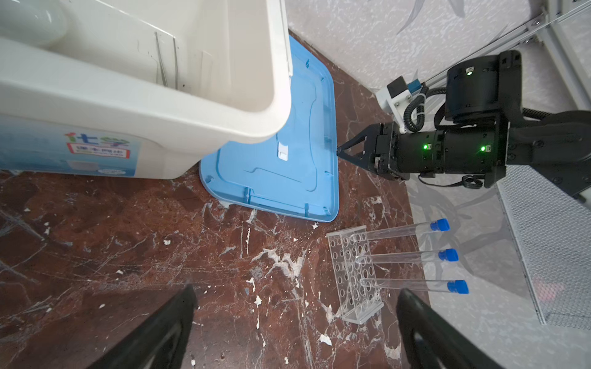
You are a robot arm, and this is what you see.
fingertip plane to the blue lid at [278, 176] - 9.2in
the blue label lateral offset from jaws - left: 5.0in
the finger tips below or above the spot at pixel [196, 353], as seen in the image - above
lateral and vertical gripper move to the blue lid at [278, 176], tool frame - left: 0.9in / down: 1.9in
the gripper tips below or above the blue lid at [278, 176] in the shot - below
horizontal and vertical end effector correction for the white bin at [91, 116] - left: 3.0in / up: 2.9in
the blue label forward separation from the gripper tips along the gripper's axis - 2.4in
